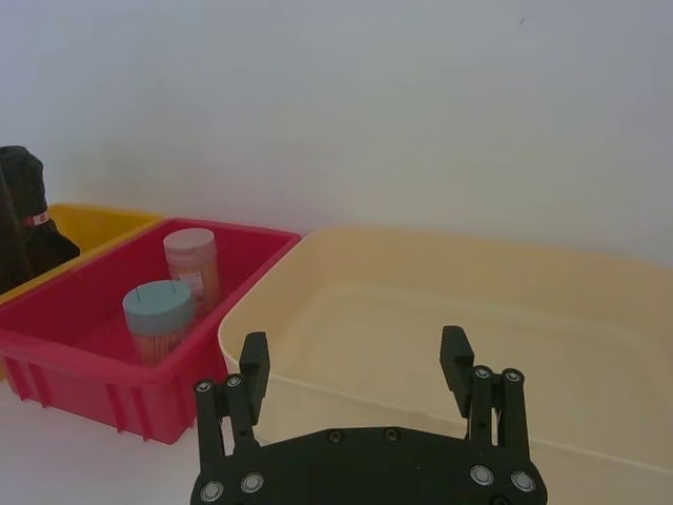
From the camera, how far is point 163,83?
464mm

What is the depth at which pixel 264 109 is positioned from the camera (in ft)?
1.46

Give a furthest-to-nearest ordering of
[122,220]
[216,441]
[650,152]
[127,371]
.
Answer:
1. [122,220]
2. [650,152]
3. [127,371]
4. [216,441]

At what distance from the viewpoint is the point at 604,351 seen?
38.3 cm

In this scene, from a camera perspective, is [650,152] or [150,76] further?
[150,76]

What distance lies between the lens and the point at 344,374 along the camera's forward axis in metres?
0.36

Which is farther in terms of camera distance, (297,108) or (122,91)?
(122,91)

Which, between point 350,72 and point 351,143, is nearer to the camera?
point 350,72

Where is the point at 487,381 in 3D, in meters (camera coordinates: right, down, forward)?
(0.053, 0.046, 0.145)

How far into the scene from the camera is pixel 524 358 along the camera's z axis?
37.8 cm

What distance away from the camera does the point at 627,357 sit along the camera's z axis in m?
0.38

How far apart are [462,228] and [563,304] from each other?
12.8cm

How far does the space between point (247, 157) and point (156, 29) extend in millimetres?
161

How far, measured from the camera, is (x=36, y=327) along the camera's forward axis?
1.153 feet

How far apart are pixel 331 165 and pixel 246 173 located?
10.7cm

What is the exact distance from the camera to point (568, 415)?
323 millimetres

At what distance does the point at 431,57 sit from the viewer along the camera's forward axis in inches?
14.79

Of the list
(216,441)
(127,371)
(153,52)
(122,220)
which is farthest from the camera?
(122,220)

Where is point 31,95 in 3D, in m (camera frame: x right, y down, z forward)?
(-0.390, -0.199, 0.519)

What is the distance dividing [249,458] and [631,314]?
0.43 metres

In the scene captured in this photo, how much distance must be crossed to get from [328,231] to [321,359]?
0.466ft

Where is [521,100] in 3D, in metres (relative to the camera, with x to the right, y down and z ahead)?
(0.166, -0.137, 0.371)

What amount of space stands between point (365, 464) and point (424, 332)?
0.32 meters
